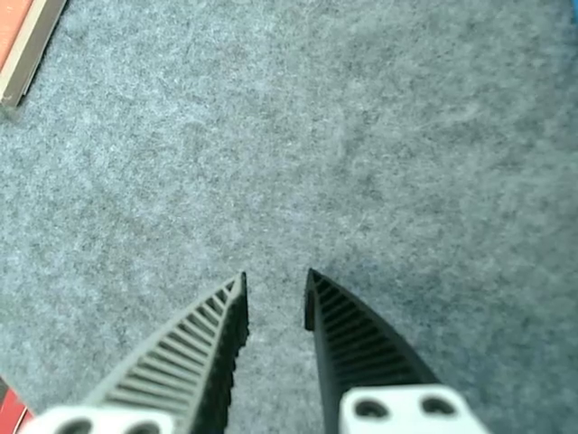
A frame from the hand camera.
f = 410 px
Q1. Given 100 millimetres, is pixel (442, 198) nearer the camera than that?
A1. no

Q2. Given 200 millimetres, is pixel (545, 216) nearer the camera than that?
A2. yes

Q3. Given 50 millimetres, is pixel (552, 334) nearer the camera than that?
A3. no

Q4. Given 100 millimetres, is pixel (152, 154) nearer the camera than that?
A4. no

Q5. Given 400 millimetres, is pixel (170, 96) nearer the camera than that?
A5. yes

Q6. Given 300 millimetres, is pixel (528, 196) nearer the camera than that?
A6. yes

